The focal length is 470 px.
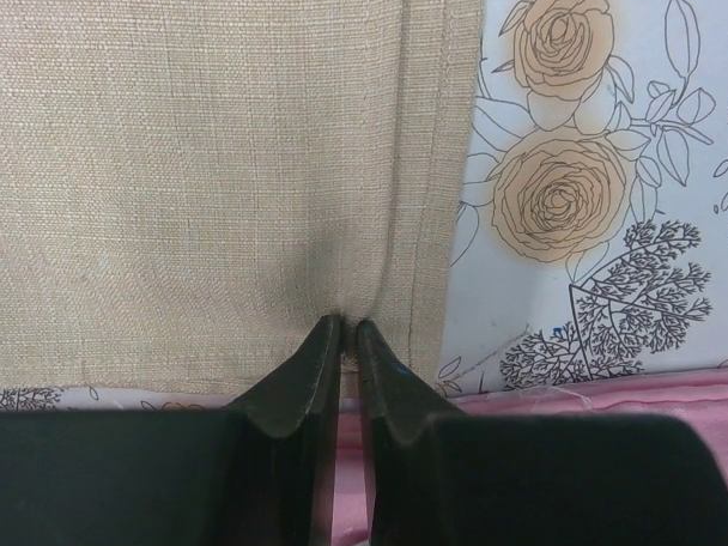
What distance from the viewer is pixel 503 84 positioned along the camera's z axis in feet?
0.41

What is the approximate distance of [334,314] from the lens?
14.6cm

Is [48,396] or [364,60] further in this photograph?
[48,396]

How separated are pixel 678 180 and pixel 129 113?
0.510ft

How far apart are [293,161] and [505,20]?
0.215 feet

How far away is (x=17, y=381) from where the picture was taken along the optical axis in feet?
0.52

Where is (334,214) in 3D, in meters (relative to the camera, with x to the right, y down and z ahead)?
(-0.009, -0.017, 0.138)

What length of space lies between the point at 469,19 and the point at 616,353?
0.378 ft

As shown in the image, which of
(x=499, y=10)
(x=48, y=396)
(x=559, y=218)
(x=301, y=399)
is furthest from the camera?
(x=48, y=396)

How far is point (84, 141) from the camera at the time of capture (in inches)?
5.03

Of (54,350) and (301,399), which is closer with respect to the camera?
(301,399)

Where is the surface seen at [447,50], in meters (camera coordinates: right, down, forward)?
(0.022, -0.057, 0.121)

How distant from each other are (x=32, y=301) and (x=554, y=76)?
0.17 metres

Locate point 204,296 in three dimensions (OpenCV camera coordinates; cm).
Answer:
(-5.1, 0.7, 14.7)

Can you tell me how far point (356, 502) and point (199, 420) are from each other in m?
0.16

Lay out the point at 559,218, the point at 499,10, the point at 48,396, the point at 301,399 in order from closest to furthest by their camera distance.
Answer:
the point at 301,399 → the point at 499,10 → the point at 559,218 → the point at 48,396

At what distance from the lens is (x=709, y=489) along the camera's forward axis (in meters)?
0.03

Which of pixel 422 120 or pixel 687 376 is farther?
pixel 687 376

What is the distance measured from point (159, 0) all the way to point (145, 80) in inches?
0.78

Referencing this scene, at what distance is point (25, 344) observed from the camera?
0.15 m

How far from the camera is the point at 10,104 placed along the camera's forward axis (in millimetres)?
123

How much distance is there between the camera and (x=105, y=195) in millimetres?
133

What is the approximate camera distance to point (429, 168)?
133 millimetres
